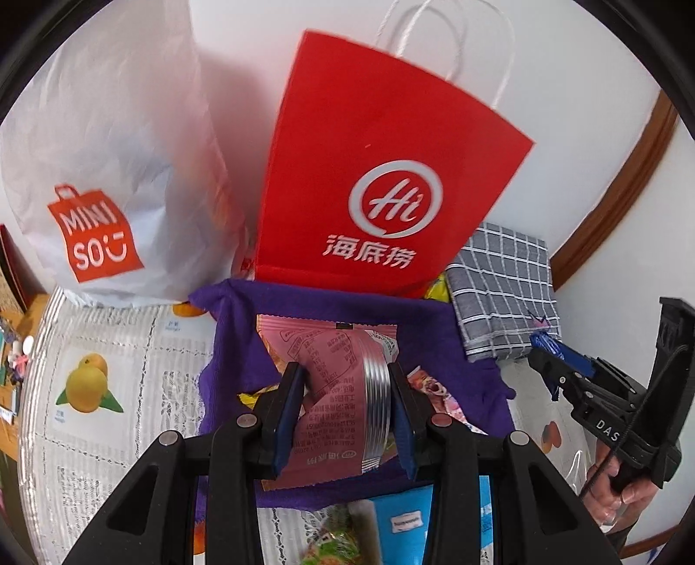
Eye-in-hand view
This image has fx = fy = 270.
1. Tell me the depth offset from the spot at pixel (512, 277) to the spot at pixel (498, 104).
Approximately -7.2 inches
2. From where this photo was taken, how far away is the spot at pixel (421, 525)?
Approximately 5.7 inches
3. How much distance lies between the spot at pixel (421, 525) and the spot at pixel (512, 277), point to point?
Approximately 16.9 inches
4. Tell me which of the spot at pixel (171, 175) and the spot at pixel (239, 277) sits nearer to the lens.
The spot at pixel (171, 175)
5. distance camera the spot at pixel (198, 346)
Approximately 9.4 inches
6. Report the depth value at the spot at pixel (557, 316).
Approximately 17.4 inches
